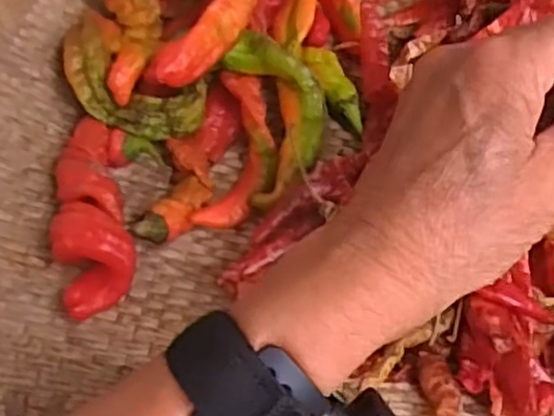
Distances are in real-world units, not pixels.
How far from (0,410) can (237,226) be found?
0.470ft

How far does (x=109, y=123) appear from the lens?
398 millimetres

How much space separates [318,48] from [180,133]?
100 millimetres

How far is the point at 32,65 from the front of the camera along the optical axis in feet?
1.331

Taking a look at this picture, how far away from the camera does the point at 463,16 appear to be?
0.444m

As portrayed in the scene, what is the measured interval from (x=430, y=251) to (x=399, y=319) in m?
0.024

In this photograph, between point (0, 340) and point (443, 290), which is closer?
point (443, 290)

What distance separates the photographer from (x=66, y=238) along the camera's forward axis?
347mm

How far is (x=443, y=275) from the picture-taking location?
0.228 m

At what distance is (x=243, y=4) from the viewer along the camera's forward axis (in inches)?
16.56

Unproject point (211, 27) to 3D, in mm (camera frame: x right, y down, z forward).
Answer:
(-35, -96, 406)

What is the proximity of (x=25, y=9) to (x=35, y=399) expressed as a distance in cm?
20.0

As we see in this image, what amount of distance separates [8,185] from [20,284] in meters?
0.052

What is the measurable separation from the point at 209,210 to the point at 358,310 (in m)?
0.183

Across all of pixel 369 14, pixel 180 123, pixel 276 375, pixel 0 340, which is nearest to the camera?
pixel 276 375

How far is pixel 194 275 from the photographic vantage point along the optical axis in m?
0.388

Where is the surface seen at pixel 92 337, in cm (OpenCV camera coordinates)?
(-8.5, 6.0, 35.4)

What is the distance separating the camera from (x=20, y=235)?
0.375 meters

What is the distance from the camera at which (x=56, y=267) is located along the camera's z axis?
378mm

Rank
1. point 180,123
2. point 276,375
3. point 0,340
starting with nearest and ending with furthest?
point 276,375, point 0,340, point 180,123

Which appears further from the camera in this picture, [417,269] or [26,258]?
[26,258]

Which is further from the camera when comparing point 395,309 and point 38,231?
point 38,231

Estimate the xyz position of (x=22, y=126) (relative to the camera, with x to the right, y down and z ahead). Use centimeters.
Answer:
(-13.0, -4.2, 39.7)
